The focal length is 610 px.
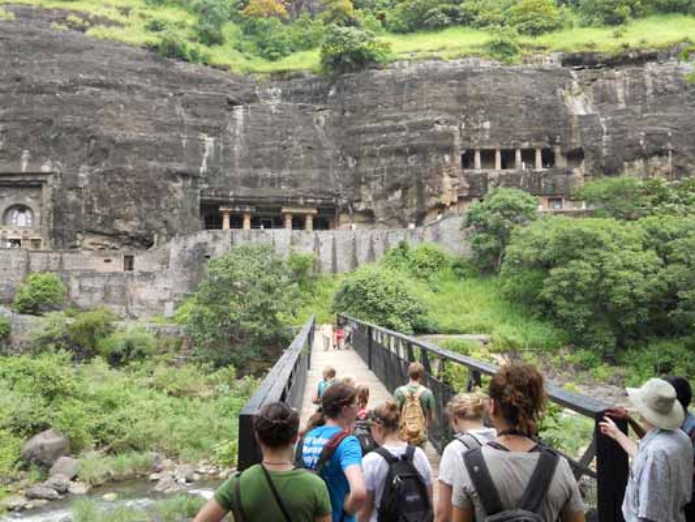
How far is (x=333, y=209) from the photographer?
40.8 m

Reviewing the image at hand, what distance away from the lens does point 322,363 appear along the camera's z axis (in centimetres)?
1482

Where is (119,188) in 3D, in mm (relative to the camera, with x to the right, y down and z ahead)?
(-13853, -4393, 37107)

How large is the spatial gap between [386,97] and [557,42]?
18679mm

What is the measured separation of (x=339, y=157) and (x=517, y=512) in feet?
131

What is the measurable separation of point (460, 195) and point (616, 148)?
10.2 metres

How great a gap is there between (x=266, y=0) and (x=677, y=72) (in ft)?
136

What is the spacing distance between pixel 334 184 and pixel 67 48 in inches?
838

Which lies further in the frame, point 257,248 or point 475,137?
point 475,137

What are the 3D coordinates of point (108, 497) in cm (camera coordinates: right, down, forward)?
(-587, 582, 1503)

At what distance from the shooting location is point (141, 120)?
3951 centimetres

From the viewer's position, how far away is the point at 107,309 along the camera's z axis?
103 ft

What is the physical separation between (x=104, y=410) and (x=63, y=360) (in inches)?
231

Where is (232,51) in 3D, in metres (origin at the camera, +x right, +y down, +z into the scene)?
(-10.41, -18.99, 55.44)

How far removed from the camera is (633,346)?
89.5ft

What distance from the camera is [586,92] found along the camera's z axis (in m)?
43.2

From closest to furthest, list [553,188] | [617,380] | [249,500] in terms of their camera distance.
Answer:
[249,500] < [617,380] < [553,188]

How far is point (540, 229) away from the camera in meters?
28.9

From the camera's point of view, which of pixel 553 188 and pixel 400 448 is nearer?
pixel 400 448

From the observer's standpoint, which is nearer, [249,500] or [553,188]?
[249,500]

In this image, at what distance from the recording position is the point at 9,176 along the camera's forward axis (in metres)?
37.3

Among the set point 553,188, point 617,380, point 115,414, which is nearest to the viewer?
point 115,414

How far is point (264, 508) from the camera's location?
281 centimetres
